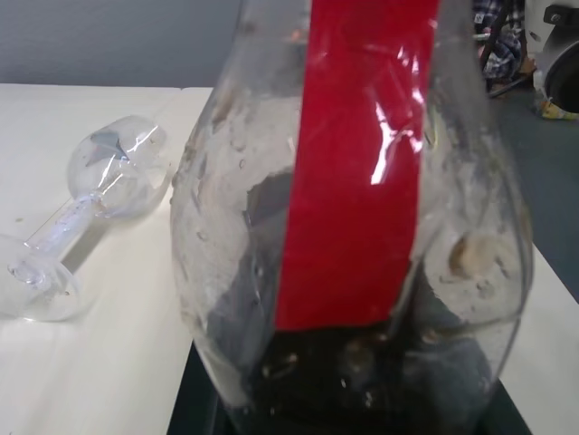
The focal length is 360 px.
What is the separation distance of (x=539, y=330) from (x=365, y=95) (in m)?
0.222

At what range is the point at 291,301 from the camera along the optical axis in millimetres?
64

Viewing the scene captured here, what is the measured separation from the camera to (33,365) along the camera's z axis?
19.2cm

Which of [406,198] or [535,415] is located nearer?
[406,198]

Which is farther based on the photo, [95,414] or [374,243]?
[95,414]

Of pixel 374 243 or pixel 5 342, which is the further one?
pixel 5 342

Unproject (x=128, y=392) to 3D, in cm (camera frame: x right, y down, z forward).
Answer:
(-8.3, 8.9, 18.1)

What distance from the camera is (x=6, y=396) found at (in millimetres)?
179

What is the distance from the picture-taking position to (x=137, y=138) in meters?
0.289

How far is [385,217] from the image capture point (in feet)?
0.200

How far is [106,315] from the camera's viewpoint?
218mm

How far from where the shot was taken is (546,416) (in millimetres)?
171

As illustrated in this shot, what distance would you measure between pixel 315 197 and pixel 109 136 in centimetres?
25.9

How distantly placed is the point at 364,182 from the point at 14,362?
0.746ft

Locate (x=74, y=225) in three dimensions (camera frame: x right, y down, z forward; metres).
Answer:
(-0.139, 0.004, 0.228)

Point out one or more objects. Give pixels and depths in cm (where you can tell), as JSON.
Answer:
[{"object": "wine glass", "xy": [85, 218]}, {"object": "red label strip", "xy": [357, 154], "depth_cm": 6.1}, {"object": "drink", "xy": [363, 377]}, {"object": "bottle", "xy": [353, 227], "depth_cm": 6.2}]

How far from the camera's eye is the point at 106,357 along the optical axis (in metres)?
0.196
